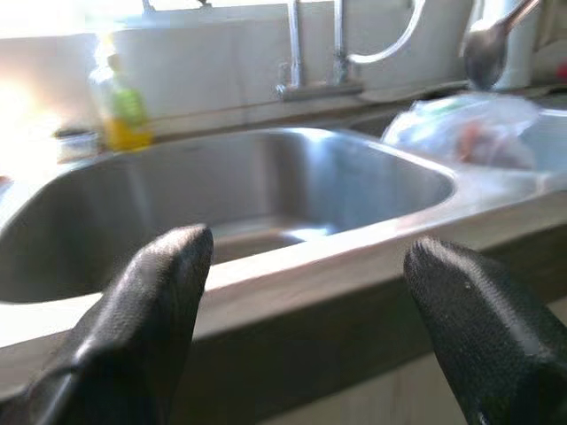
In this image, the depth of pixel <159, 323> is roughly 6.5 centimetres.
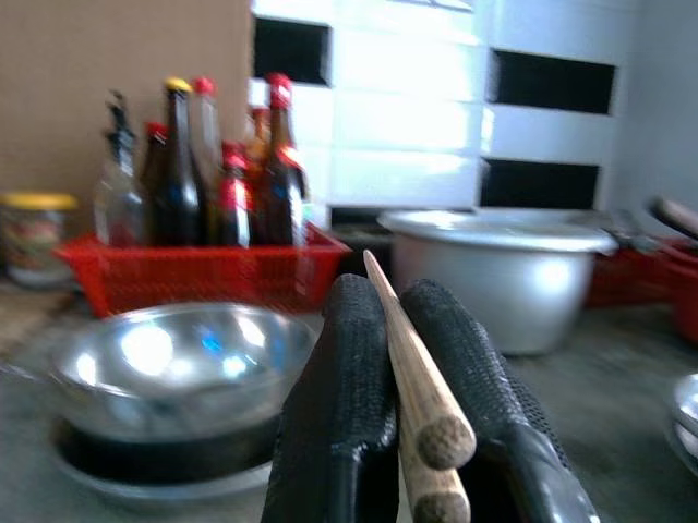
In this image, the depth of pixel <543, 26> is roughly 81.9 centimetres.
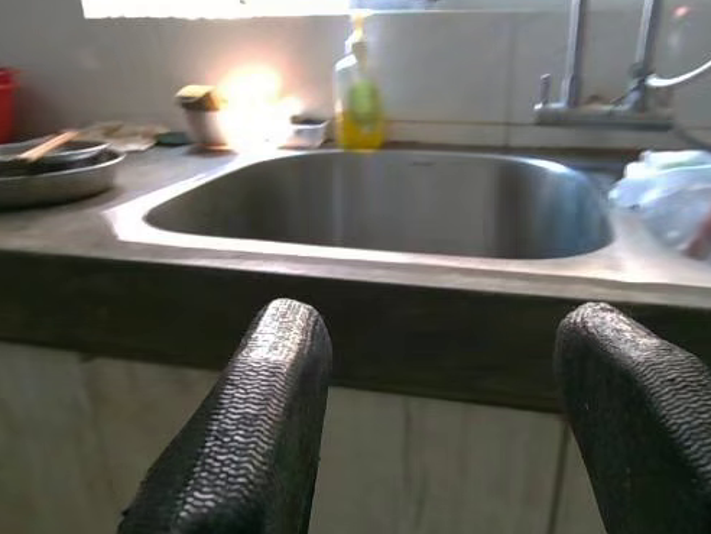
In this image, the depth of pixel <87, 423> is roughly 51.9 centimetres.
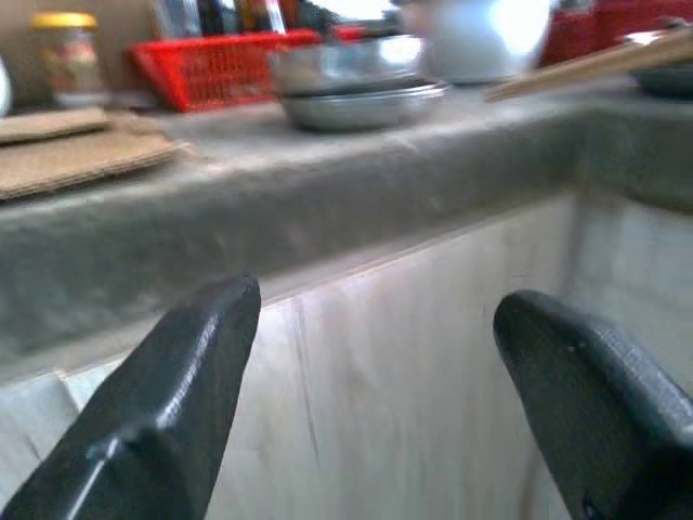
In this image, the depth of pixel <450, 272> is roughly 39.6 centimetres.
